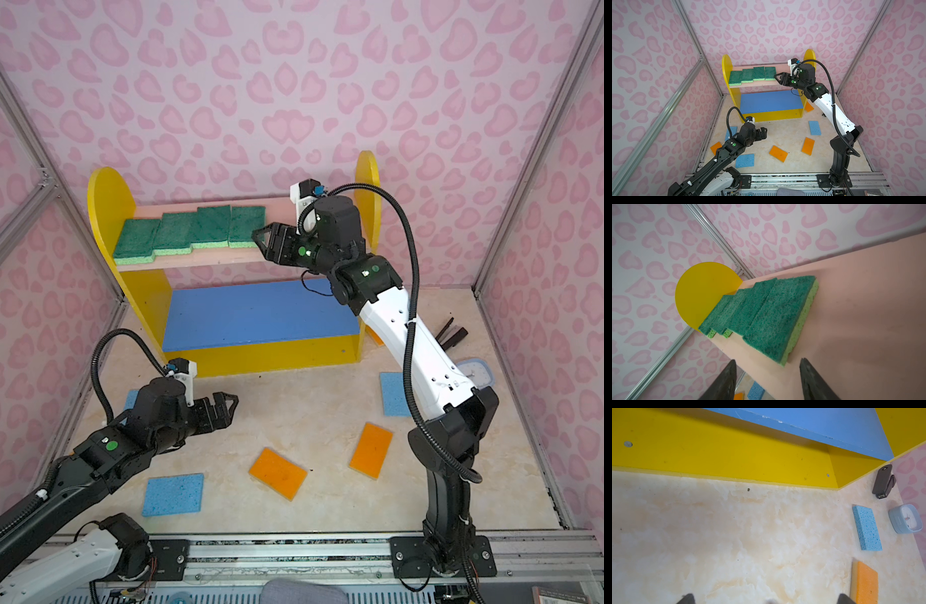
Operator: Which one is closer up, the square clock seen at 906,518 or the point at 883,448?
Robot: point at 883,448
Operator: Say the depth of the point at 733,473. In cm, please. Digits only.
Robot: 28.8
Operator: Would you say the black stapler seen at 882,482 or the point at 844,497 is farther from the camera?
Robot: black stapler seen at 882,482
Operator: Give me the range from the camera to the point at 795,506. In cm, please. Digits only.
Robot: 34.8
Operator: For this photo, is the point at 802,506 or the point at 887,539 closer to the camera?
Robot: point at 802,506
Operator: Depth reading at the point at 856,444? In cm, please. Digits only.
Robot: 26.1
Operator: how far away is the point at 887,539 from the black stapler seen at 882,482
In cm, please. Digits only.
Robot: 18.6
